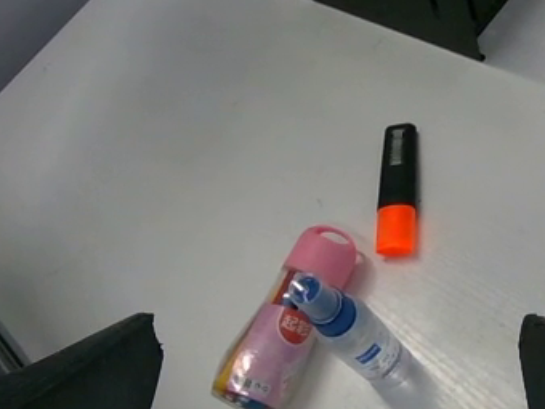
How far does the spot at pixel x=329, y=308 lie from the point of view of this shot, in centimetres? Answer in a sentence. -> I'd say 29.8 centimeters.
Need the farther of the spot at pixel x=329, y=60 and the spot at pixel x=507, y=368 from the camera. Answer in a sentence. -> I'd go with the spot at pixel x=329, y=60.
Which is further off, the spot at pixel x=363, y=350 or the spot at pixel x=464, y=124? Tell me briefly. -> The spot at pixel x=464, y=124.
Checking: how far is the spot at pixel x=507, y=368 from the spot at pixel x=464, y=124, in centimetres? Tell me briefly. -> About 18.4 centimeters apart.
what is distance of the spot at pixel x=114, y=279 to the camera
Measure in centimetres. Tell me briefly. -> Close to 52.7 centimeters.
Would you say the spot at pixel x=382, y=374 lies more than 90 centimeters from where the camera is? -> no
